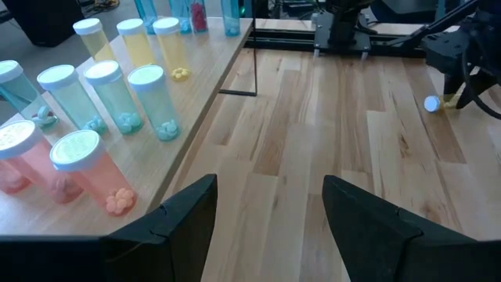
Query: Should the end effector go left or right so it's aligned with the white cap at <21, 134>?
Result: Looks like left.
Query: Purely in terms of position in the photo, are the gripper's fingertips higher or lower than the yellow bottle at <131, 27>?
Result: The gripper's fingertips are lower in the photo.
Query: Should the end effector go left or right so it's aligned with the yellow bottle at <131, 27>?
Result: Looks like left.
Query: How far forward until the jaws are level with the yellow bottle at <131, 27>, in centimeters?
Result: It's 18.1 cm.
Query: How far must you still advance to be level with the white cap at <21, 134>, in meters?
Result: Approx. 0.044 m.
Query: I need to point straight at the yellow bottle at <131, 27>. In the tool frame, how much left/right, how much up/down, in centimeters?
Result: Move 13.3 cm to the left and 7.9 cm up.
